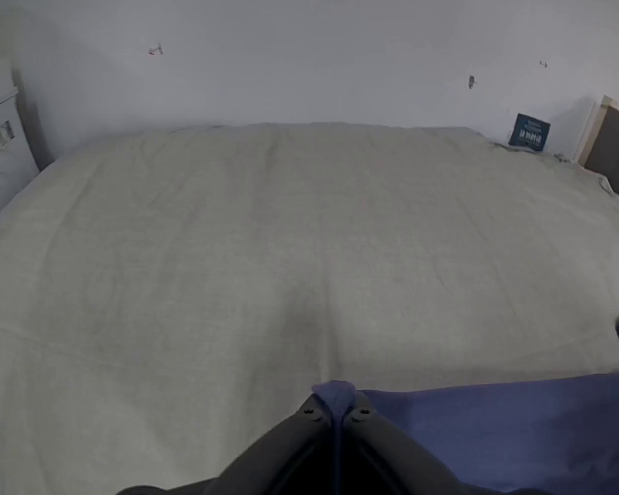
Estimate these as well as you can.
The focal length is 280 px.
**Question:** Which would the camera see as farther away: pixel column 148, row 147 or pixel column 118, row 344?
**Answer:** Measured from the camera, the farther of pixel column 148, row 147 and pixel column 118, row 344 is pixel column 148, row 147.

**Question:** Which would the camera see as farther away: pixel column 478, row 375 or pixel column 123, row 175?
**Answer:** Measured from the camera, the farther of pixel column 478, row 375 and pixel column 123, row 175 is pixel column 123, row 175.

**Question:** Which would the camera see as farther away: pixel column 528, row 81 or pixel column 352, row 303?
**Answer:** Measured from the camera, the farther of pixel column 528, row 81 and pixel column 352, row 303 is pixel column 528, row 81.

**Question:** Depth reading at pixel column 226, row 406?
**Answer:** The distance between the lens and pixel column 226, row 406 is 208 mm.

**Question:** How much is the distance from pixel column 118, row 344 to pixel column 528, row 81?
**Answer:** Pixel column 528, row 81 lies at a distance from pixel column 118, row 344 of about 1231 mm.

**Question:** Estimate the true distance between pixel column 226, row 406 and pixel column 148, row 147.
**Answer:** Taking depth into account, pixel column 226, row 406 and pixel column 148, row 147 are 704 mm apart.

